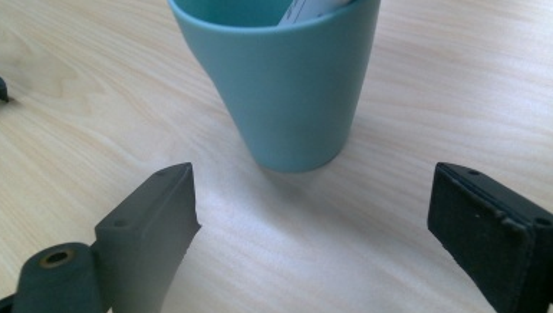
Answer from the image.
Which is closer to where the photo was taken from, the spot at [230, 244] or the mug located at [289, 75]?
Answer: the mug located at [289, 75]
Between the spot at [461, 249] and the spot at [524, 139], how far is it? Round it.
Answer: ~14 centimeters
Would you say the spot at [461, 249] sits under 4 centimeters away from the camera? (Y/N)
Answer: N
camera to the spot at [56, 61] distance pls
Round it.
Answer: ~29 centimeters
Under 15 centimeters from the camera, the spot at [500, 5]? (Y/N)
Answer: N
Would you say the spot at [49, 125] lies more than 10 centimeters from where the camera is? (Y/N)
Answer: Y
